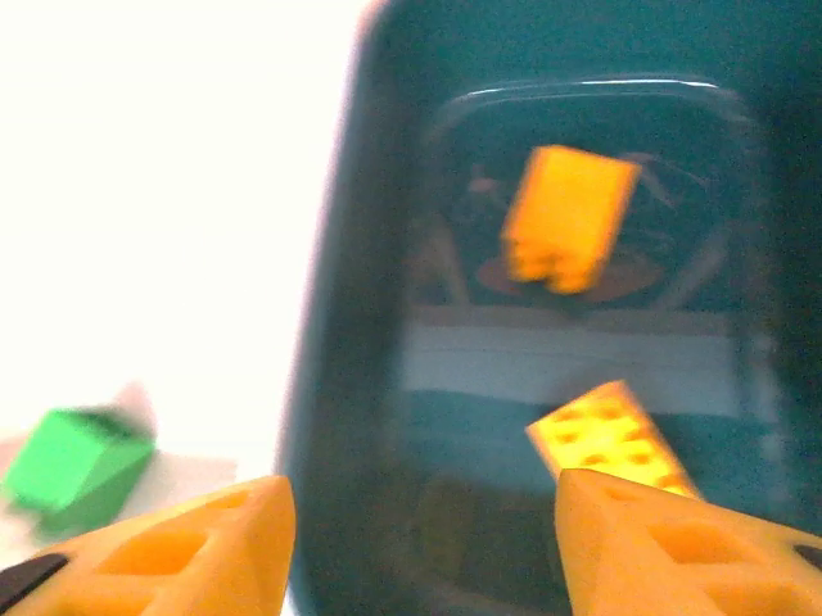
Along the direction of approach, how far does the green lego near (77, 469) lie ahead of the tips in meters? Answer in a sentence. The axial distance from the jaws to the green lego near (77, 469) is 0.075 m.
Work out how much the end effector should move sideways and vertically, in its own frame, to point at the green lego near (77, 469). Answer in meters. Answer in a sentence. The in-plane displacement from the gripper axis to the green lego near (77, 469) amounts to 0.128 m left and 0.064 m down.
